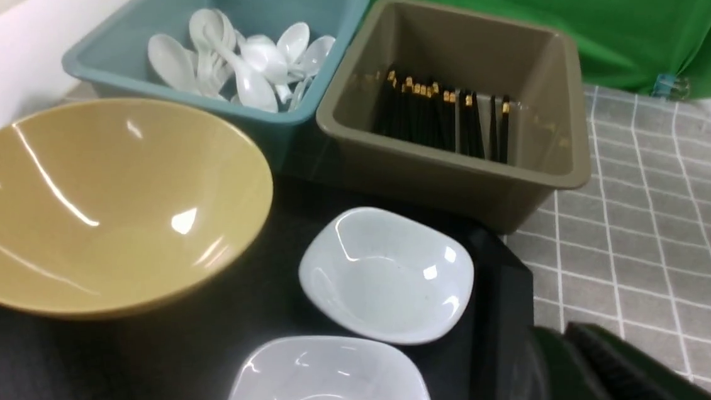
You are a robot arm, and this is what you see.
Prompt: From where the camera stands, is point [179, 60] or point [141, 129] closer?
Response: point [141, 129]

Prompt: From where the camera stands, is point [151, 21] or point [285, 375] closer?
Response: point [285, 375]

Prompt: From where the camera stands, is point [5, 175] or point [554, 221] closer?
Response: point [5, 175]

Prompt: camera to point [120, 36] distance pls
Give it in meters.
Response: approx. 0.568 metres

